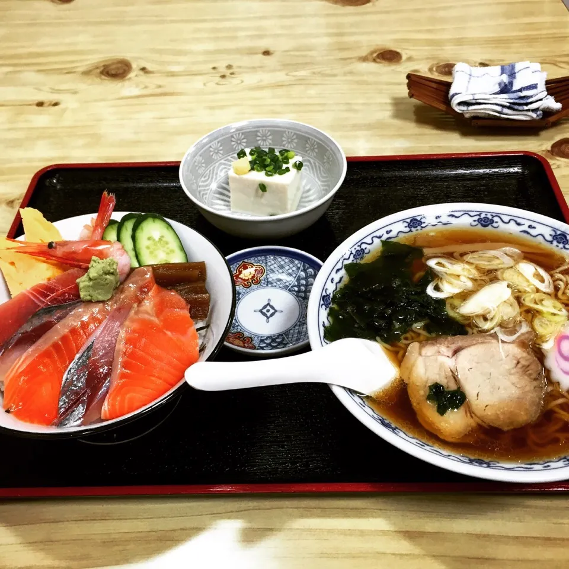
Prompt: What distance separates the floral ceramic bowl at (262, 135) from the chashu pork slice at (479, 380)?
Response: ~32.4cm

Prompt: Determine whether the floral ceramic bowl at (262, 135) or the white plastic spoon is closer to the camera.
Response: The white plastic spoon

Prompt: So which is further, the spot at (495, 256) or the chashu pork slice at (479, 380)?
Response: The spot at (495, 256)

